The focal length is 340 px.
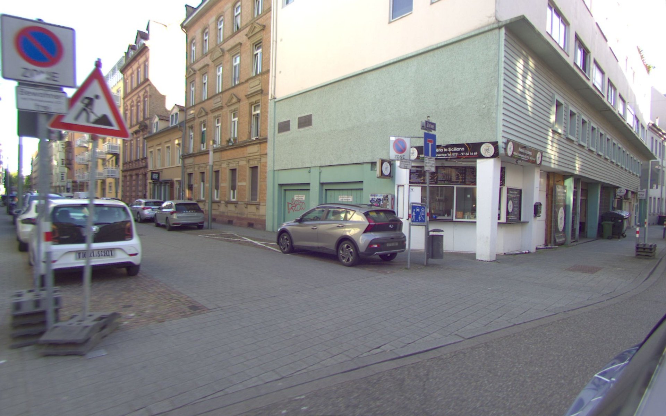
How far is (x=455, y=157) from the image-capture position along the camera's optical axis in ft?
36.7

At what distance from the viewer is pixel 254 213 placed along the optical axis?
1867cm

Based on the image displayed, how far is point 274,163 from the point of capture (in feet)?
56.4

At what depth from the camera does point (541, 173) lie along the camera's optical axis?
12.3 meters

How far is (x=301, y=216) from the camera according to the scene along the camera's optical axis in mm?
9908

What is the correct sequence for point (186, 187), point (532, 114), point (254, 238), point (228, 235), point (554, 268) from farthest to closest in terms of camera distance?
point (186, 187) > point (228, 235) > point (254, 238) > point (532, 114) > point (554, 268)

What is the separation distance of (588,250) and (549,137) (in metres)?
4.10

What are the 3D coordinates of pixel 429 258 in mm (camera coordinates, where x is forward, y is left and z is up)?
(9710, -2845, -1466)

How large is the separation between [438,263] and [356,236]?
2.40 m

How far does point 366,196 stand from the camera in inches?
509

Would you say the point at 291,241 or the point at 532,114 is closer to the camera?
the point at 291,241

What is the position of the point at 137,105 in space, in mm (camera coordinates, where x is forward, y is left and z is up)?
(3827, 2124, 1050)

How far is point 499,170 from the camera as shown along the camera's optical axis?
31.9ft

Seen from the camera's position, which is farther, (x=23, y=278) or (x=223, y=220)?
(x=223, y=220)

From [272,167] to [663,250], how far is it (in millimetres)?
16138

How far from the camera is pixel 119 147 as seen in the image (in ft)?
134

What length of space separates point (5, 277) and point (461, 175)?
1161cm

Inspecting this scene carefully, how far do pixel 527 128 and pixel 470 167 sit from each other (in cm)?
195

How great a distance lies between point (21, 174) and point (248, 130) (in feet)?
32.4

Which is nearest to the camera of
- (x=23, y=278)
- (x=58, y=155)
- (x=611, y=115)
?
(x=23, y=278)

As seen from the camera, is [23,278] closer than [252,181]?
Yes

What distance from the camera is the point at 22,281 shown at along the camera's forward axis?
20.2 ft

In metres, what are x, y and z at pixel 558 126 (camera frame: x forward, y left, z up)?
(12.31, -8.22, 2.67)
